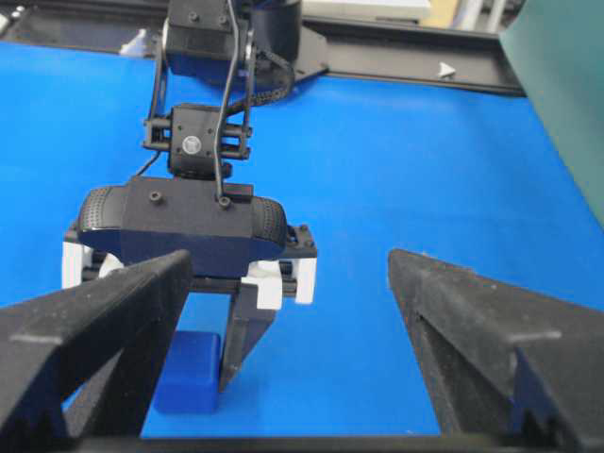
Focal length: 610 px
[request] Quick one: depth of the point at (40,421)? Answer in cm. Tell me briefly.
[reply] Roughly 8.4 centimeters from the viewpoint.
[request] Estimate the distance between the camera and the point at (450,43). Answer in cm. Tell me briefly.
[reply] 88.4 centimeters.
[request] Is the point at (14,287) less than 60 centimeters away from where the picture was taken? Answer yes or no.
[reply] yes
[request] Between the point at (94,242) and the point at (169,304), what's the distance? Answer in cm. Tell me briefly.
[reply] They're about 17.0 centimeters apart.
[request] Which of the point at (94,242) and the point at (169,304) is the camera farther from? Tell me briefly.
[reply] It's the point at (94,242).
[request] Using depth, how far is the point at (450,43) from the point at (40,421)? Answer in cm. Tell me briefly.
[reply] Estimated: 89.2 centimeters.
